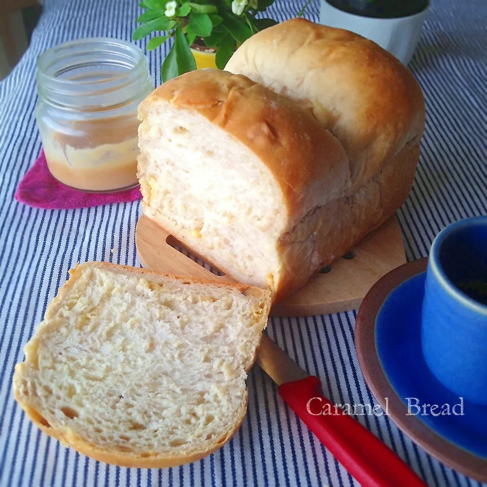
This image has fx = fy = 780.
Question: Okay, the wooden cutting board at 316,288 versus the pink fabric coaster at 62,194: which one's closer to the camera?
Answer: the wooden cutting board

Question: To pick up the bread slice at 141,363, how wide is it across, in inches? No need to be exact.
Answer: 5 in

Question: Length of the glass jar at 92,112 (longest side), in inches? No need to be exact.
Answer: 4 in

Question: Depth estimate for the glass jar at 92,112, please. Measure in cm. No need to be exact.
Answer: 48 cm

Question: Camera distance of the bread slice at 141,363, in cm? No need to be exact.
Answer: 38 cm

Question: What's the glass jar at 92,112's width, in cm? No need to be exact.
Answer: 6 cm

